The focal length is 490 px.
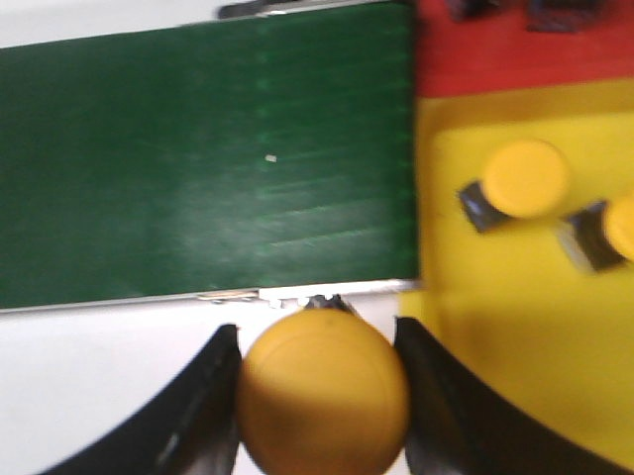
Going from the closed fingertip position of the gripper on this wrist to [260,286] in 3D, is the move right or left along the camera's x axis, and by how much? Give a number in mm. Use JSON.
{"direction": "left", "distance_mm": 30}

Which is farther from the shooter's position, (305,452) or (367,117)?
(367,117)

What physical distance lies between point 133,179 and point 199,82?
6.3 cm

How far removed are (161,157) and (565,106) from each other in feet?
0.765

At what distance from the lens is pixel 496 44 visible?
1.026 ft

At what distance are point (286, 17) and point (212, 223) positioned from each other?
11.6cm

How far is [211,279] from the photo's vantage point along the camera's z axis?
0.246 m

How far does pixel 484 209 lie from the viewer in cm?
26.1

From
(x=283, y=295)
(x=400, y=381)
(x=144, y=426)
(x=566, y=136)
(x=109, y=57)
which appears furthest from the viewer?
(x=566, y=136)

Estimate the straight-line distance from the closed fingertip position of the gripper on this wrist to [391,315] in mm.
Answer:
188

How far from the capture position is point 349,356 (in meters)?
0.096

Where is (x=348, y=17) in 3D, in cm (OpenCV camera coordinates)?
(1.8, -10.9, 25.7)

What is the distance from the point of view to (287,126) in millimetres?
253

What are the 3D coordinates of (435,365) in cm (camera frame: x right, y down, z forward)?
(2.2, 2.5, 8.9)

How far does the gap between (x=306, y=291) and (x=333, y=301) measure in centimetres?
1.7

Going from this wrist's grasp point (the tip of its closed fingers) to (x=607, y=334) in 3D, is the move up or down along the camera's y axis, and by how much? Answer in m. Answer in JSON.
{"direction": "down", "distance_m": 0.030}

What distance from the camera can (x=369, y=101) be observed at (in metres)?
0.249

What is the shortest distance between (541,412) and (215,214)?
21.3cm

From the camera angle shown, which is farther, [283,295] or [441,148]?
[441,148]

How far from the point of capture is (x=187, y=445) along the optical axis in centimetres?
6.9

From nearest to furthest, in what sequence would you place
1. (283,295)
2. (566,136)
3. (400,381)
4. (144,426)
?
(144,426)
(400,381)
(283,295)
(566,136)

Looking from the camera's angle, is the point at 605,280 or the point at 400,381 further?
the point at 605,280

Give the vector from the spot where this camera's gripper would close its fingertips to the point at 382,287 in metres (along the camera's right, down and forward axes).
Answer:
(0.030, -0.002, 0.118)

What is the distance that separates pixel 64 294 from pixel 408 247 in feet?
0.582

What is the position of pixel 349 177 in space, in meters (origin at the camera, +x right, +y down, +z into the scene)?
(0.018, -0.024, 0.244)

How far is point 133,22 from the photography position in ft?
1.158

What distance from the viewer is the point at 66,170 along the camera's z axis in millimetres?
265
